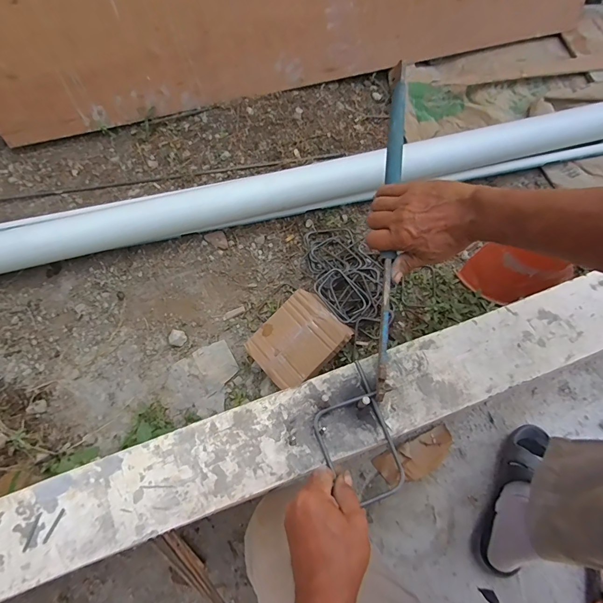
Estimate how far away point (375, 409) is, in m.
0.423
